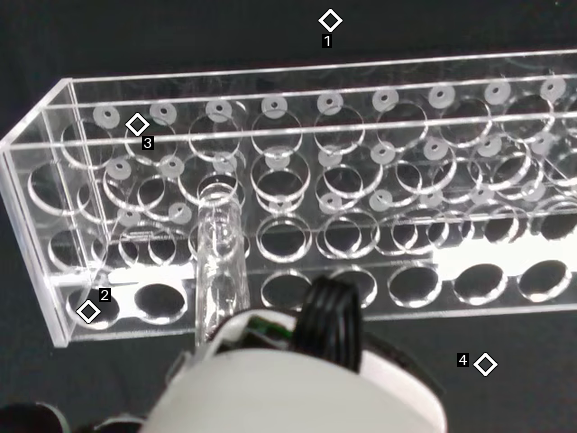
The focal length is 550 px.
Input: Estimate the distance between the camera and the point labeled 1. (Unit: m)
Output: 0.224
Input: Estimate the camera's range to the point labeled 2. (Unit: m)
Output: 0.212
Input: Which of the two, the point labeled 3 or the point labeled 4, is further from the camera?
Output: point labeled 4
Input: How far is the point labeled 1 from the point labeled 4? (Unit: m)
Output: 0.223
